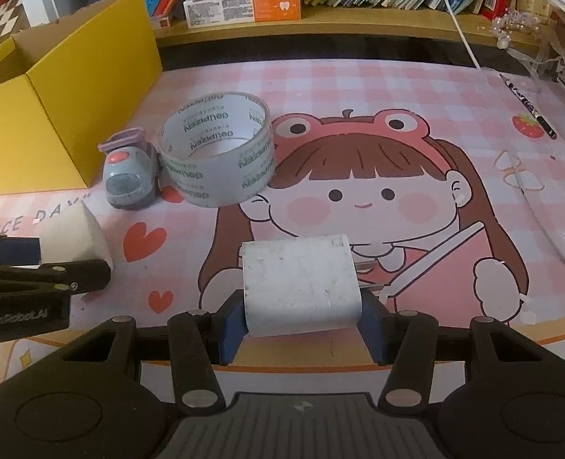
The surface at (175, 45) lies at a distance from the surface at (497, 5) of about 45.8 cm.
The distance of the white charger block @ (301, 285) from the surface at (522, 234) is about 17.4 cm.
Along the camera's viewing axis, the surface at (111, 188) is 22.6 cm out.
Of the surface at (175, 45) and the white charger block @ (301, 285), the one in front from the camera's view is the white charger block @ (301, 285).
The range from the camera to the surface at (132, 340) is 8.0 cm.
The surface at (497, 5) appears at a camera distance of 34.2 cm.
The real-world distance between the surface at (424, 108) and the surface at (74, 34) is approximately 32.4 cm.
